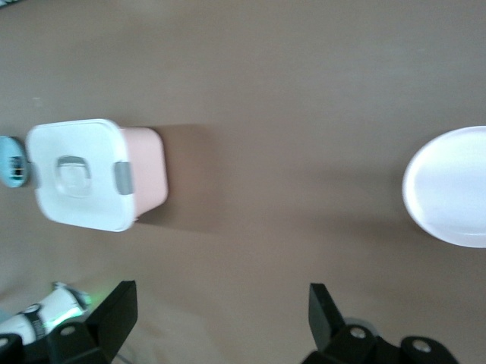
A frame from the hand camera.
Give me the depth of the lidded box at <76, 174>. [cm] Tell me briefly. Approximately 65 cm.
Kindly provide the distance between the spot at pixel <54, 293> and the spot at pixel <157, 352>. [cm] Tell me briefly. About 46 cm.
How far from the camera would you say the spot at pixel <324, 75> is (cm)? Tell me briefly. It's about 52 cm away.
